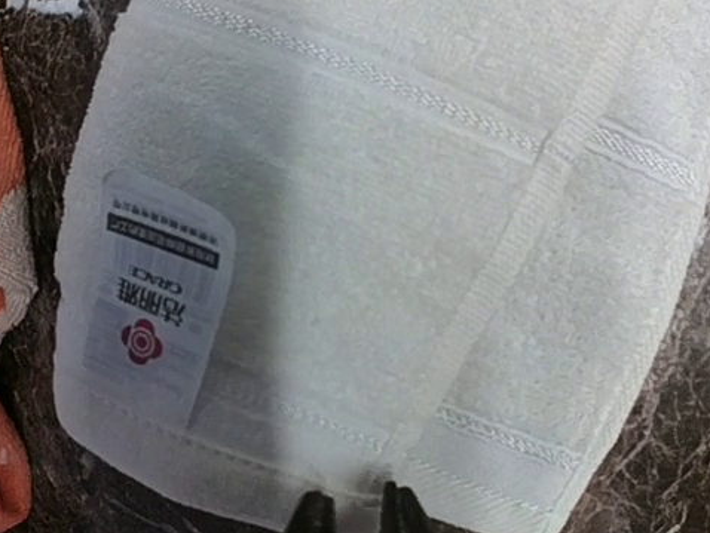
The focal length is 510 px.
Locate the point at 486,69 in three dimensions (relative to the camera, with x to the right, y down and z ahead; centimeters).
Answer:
(2.5, -3.8, 9.1)

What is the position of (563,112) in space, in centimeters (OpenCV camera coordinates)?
(4.1, -3.0, 9.1)

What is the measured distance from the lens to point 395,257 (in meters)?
0.102

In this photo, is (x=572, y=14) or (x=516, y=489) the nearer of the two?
(x=572, y=14)

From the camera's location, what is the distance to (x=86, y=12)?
11.4 centimetres

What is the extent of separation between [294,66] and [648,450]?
0.397 feet

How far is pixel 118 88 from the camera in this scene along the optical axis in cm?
9.5

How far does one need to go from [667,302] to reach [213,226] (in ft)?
0.328

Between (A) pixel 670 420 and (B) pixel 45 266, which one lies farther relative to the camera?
(B) pixel 45 266

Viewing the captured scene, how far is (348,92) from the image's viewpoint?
95 mm

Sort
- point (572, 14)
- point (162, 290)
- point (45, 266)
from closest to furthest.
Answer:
1. point (572, 14)
2. point (162, 290)
3. point (45, 266)

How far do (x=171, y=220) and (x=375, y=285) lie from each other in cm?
4.5

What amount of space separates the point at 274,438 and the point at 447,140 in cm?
7.7

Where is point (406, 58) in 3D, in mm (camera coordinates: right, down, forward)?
(10, -40, 92)

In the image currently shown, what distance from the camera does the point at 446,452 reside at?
0.113 meters

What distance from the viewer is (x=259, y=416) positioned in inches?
4.44

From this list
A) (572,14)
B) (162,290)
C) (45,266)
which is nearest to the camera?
(572,14)

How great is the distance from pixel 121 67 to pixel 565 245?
0.100 metres

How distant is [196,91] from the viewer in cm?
9.5

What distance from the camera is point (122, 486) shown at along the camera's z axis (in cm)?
15.2

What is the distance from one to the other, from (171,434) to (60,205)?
0.239 feet

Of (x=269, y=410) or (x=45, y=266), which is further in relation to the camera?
(x=45, y=266)

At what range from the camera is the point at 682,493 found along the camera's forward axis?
0.353 feet
